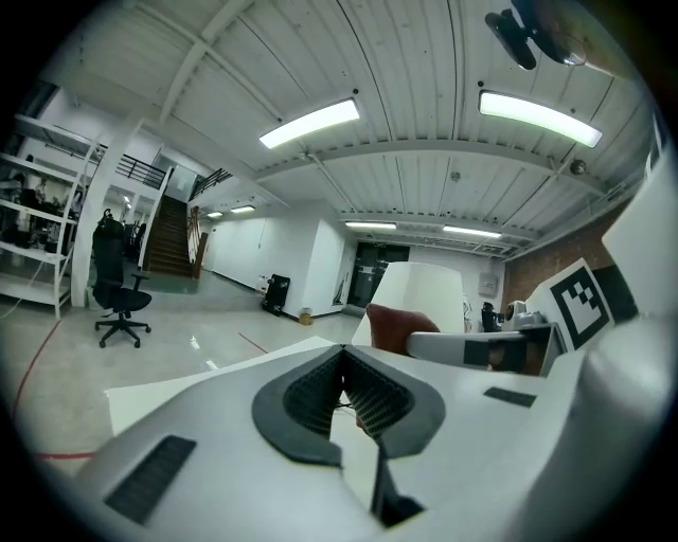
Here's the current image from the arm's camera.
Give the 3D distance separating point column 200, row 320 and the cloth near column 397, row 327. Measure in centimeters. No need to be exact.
Best guess: 297 centimeters.
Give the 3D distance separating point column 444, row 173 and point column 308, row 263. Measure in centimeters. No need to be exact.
Best guess: 290 centimeters.
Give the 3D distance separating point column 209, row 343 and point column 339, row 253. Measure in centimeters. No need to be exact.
Best guess: 355 centimeters.
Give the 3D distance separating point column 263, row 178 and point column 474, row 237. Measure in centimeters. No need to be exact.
Best guess: 486 centimeters.
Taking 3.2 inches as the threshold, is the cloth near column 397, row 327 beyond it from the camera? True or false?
true
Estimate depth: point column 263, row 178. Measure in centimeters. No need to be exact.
It's roughly 258 centimeters from the lens.
